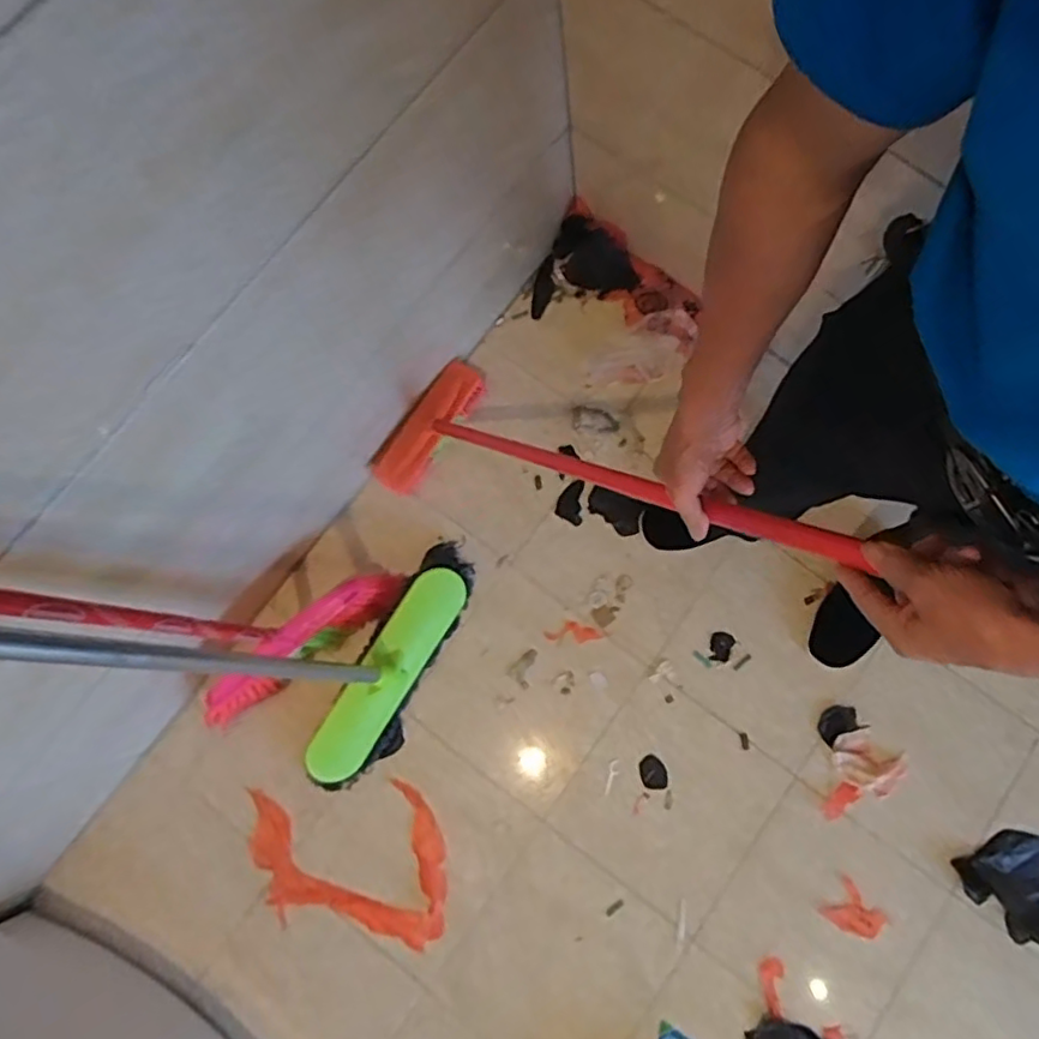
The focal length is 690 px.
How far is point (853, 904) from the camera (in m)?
1.128
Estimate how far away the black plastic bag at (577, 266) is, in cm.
133.2
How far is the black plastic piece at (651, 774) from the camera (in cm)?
118.6
